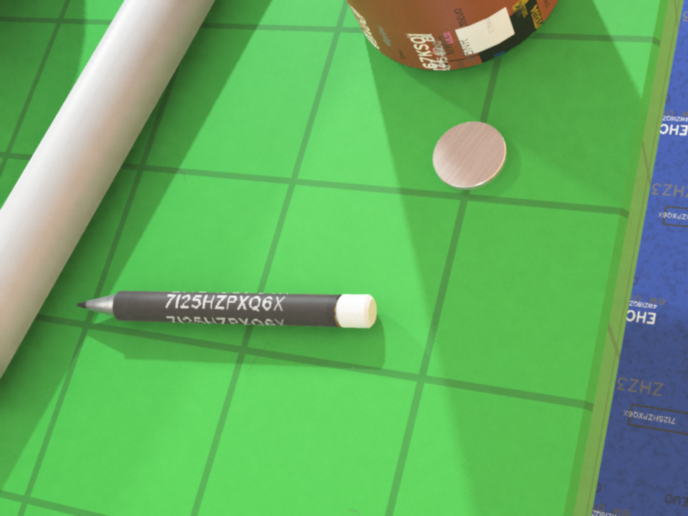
Has the pen at (239, 308) got more than 200 millimetres of space between it and the camera? Reply YES or NO. YES
For this image, is the coin at (469, 155) less than 490 millimetres away from the camera? Reply YES or NO. YES
At what distance from the camera does point (633, 124) appear? 308 millimetres
How far back from the lens is point (135, 109)? 348 millimetres
